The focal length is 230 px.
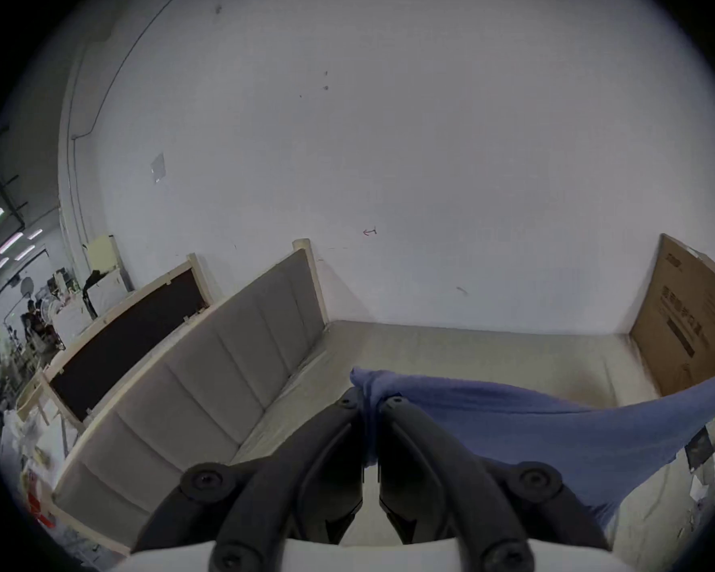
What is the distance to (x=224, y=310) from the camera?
529mm

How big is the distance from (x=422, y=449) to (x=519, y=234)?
781 millimetres

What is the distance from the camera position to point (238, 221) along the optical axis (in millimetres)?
977

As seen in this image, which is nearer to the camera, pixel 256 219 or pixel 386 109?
pixel 386 109

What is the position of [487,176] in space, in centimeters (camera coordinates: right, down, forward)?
(38.8, -33.7, 57.3)

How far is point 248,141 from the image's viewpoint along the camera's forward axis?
2.509ft

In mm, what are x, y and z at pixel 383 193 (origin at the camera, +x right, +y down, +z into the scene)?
(84, -307, 715)

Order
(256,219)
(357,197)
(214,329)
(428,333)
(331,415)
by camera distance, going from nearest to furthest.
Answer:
(331,415) < (214,329) < (357,197) < (428,333) < (256,219)

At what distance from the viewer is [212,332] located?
0.482 m

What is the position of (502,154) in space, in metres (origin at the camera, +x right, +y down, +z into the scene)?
(0.425, -0.399, 0.522)

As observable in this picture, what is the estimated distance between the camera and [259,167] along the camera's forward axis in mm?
810

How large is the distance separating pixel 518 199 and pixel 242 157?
3.459 feet

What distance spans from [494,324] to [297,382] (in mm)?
770

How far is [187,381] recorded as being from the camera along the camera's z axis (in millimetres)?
394

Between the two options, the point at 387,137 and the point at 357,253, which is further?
the point at 357,253

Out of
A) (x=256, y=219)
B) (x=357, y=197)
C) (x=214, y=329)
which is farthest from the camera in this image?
(x=256, y=219)

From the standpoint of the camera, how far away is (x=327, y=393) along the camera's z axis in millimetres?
665

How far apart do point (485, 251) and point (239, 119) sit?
110.3 cm

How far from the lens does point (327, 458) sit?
60 mm

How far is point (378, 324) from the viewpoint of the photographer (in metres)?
0.947

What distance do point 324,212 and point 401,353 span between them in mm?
584

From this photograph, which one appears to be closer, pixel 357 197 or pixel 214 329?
pixel 214 329

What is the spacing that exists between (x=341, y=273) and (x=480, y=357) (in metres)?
0.613
